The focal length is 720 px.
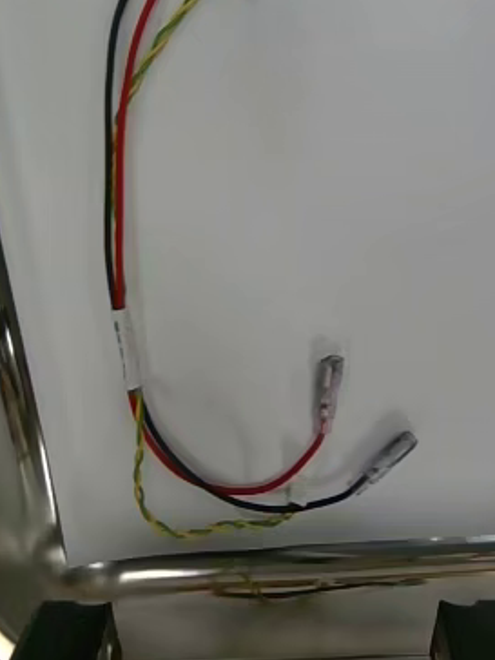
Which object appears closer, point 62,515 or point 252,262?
point 252,262

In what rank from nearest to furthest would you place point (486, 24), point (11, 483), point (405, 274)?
point (486, 24), point (405, 274), point (11, 483)

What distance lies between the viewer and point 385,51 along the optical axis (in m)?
0.17

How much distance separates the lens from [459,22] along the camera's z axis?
162 millimetres

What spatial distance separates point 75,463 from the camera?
0.22m

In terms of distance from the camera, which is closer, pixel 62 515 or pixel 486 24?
pixel 486 24

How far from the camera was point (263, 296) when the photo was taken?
19.1 centimetres

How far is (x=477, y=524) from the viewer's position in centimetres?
20.6

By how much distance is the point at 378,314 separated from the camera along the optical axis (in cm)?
18.9

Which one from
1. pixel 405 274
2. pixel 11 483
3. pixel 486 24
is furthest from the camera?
pixel 11 483

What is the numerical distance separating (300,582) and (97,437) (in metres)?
0.07

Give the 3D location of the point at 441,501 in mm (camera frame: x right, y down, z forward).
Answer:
(55, 48, 205)

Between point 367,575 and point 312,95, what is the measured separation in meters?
0.13

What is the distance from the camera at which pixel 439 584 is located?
0.20 metres

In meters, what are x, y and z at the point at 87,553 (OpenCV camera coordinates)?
(-0.049, 0.068, 0.226)

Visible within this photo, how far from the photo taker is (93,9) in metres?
0.17

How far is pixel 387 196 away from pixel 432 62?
34 millimetres

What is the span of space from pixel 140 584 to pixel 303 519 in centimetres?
5.4

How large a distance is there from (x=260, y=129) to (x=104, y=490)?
11.5 centimetres

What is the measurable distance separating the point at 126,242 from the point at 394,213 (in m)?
0.07

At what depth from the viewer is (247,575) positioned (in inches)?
8.50

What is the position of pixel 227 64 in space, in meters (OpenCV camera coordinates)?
(-0.005, -0.066, 0.173)
